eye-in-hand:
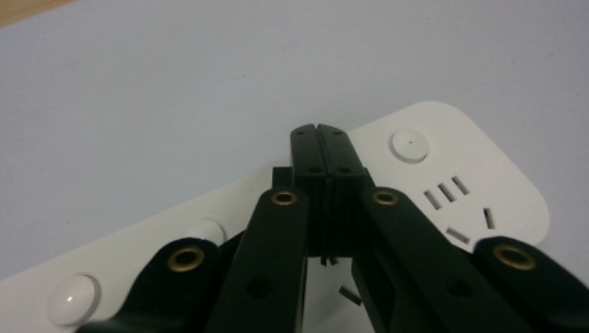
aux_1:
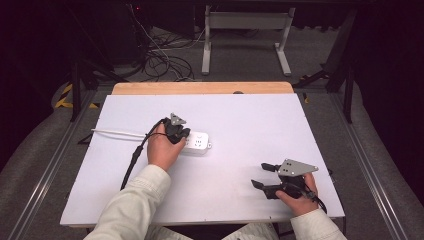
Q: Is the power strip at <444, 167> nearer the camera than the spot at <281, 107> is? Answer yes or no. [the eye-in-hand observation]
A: Yes
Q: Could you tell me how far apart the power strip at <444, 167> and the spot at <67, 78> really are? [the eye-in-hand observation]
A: 212 mm
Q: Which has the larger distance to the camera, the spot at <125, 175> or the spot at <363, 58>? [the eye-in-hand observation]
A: The spot at <363, 58>
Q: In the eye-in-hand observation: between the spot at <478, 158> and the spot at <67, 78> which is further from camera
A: The spot at <67, 78>
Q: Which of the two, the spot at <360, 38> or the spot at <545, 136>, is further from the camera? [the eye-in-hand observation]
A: The spot at <360, 38>
